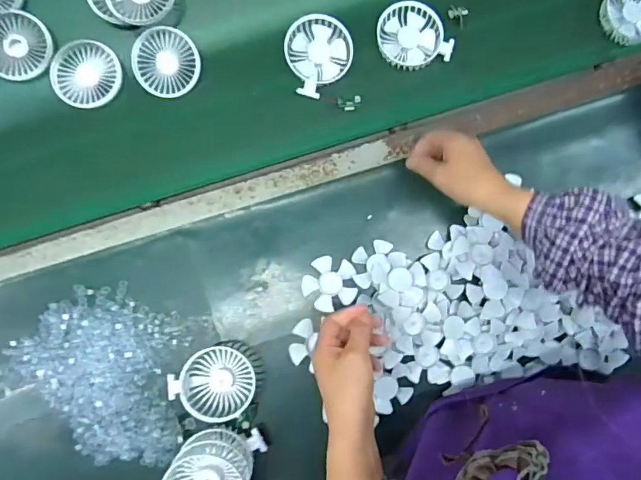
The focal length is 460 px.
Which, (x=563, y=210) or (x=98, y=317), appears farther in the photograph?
(x=98, y=317)

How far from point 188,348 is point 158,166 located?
0.255 metres

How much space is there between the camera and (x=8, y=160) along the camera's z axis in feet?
2.220

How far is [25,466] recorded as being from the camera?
0.666m

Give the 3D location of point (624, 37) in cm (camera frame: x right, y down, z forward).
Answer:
(44.6, -29.8, 61.0)

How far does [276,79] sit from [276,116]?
0.160 feet

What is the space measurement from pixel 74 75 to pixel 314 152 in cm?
33.8

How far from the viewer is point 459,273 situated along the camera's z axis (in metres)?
0.591

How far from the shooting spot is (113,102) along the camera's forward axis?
65.9 centimetres

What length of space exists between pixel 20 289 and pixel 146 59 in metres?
0.343

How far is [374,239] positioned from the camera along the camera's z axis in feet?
2.025

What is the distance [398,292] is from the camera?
1.911ft

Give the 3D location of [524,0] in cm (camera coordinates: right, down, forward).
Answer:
(29.3, -34.4, 61.3)

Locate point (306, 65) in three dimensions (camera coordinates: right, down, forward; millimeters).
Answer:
(-15, -238, 624)

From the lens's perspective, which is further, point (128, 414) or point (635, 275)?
point (128, 414)

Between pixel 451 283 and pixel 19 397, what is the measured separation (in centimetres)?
56.9

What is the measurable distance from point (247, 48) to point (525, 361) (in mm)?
567

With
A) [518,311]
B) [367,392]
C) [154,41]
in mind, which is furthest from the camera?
[154,41]

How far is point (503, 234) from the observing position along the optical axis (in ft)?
1.907

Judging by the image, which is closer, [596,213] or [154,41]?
[596,213]

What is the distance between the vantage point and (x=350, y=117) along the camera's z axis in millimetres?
632

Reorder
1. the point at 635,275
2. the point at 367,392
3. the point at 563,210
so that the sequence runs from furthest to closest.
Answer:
the point at 367,392, the point at 563,210, the point at 635,275

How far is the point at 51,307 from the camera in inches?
24.91
